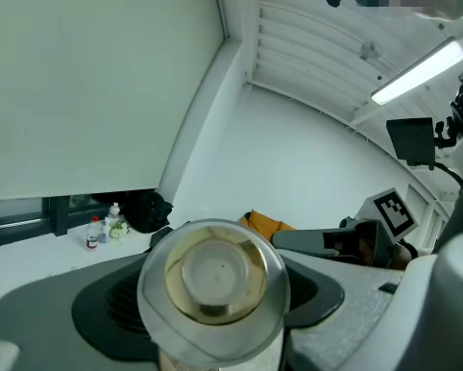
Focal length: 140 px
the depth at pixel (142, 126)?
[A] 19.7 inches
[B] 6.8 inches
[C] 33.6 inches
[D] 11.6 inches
[C] 33.6 inches
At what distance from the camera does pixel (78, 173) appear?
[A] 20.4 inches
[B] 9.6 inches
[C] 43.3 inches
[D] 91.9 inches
[A] 20.4 inches
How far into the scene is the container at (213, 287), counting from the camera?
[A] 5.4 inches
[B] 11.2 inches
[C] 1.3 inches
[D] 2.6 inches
[D] 2.6 inches
